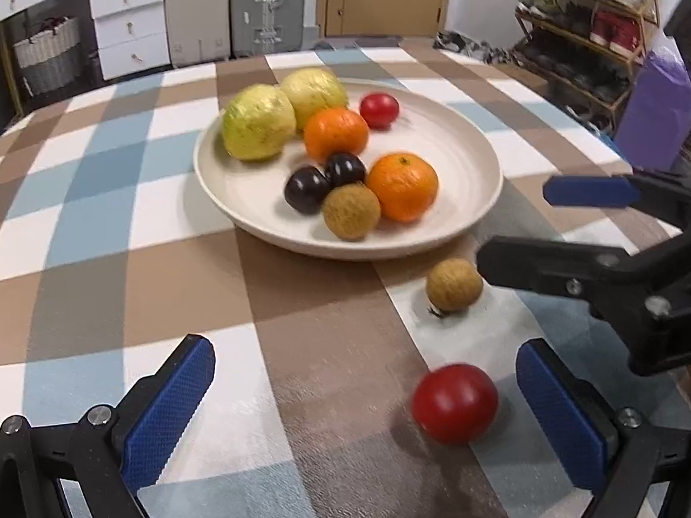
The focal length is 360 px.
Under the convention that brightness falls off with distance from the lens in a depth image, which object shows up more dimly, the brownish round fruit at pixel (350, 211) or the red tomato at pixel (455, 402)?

the brownish round fruit

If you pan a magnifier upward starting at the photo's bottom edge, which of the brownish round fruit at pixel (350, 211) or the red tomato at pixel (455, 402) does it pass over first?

the red tomato

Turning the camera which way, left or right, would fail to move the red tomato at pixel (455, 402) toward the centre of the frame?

left

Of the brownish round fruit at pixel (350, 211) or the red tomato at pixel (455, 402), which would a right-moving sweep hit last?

the red tomato

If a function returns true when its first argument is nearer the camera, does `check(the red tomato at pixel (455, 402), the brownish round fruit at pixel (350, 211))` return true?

yes

